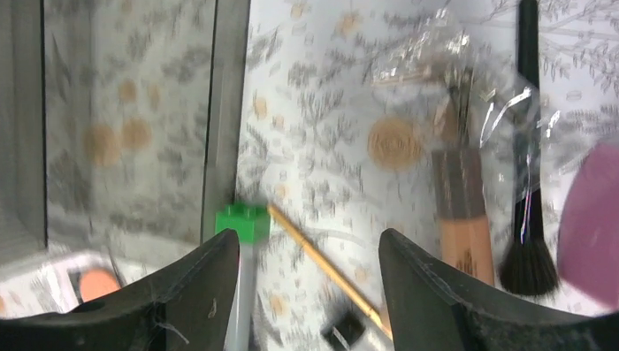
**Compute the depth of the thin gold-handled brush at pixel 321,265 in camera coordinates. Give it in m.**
0.295 meters.

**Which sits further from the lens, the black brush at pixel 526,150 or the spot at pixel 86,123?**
The spot at pixel 86,123.

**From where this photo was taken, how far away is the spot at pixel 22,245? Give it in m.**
0.284 meters.

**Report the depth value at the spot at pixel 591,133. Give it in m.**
0.238 meters.

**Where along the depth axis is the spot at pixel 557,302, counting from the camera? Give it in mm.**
249 millimeters.

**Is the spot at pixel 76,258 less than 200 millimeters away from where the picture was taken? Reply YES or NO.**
NO.

